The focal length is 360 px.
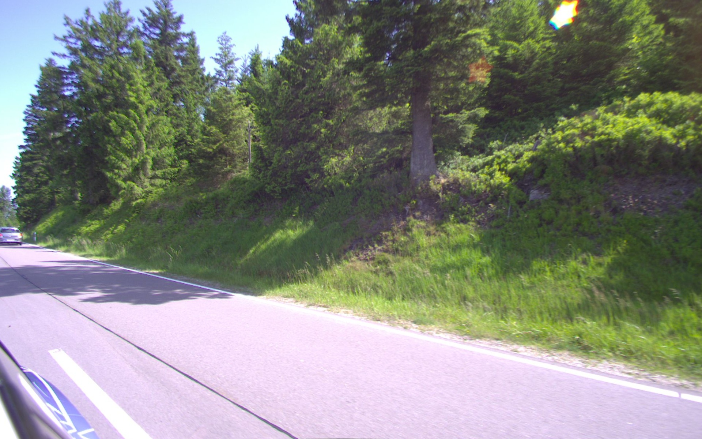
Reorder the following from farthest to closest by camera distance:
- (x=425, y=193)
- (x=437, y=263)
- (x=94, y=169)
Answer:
(x=94, y=169)
(x=425, y=193)
(x=437, y=263)

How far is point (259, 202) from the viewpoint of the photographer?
52.4 feet

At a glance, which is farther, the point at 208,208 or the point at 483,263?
the point at 208,208

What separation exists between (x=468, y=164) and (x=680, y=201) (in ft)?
17.4

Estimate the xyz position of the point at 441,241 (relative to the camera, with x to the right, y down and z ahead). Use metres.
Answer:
(2.42, 0.57, 9.19)

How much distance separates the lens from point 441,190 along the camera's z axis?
1047cm

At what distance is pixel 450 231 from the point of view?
9.26 meters

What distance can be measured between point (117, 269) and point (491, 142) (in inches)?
563

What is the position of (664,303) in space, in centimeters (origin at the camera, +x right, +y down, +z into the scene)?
(501, 131, 573)

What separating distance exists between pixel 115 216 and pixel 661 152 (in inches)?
1342

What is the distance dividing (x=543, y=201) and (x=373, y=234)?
4479 mm

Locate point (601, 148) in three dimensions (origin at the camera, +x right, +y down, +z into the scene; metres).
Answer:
(5.39, -1.43, 7.68)

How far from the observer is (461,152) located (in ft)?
41.5

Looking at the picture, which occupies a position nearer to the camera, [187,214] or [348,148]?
[348,148]

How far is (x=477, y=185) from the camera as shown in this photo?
9812 mm

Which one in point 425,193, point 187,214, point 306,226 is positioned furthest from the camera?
point 187,214

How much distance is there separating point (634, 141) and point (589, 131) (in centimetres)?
123

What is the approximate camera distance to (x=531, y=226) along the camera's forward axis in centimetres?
823

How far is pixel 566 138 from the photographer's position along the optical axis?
8.69m

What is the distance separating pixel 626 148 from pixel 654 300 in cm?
337

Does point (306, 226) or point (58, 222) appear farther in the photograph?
point (58, 222)

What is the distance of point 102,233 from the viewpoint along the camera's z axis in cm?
2842

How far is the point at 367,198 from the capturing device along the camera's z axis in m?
11.8
